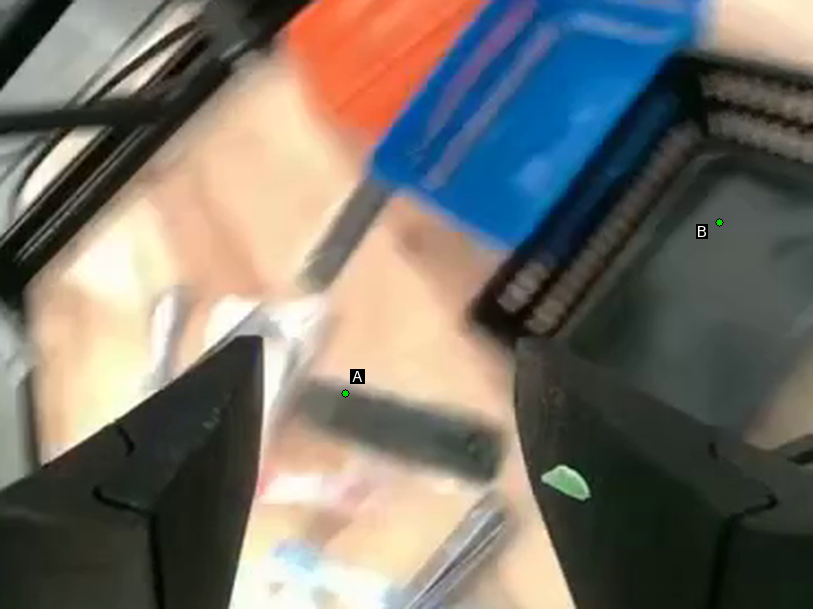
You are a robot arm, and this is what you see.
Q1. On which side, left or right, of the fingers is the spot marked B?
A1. That's right.

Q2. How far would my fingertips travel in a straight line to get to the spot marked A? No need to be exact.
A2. About 30cm.

